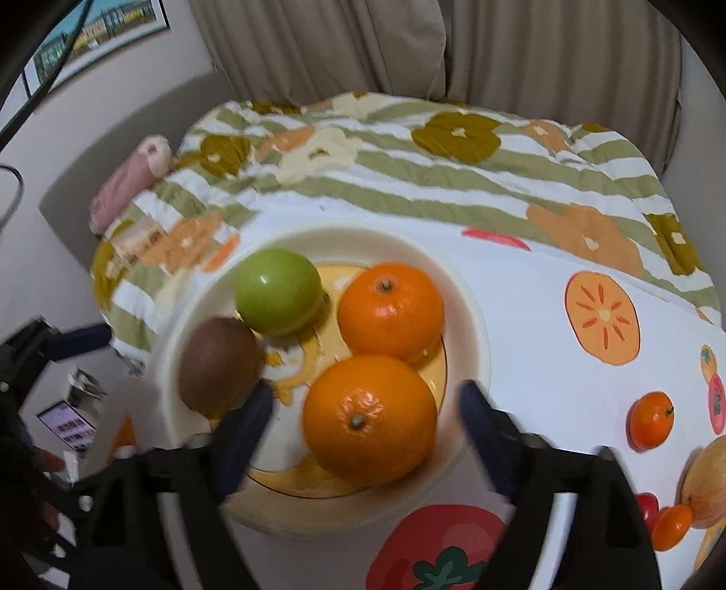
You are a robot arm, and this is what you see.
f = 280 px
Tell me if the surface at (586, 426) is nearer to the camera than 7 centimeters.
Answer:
no
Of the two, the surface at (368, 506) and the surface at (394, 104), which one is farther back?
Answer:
the surface at (394, 104)
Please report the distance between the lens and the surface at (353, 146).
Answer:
roughly 66.0 centimeters
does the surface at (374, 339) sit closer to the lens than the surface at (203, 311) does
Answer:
yes
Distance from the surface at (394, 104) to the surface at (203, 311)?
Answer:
roughly 95.9 centimeters
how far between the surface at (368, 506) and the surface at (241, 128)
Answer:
roughly 119.6 centimeters
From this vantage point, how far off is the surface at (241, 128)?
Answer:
roughly 84.7 centimeters
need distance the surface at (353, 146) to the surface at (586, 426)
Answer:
roughly 76.5 centimeters
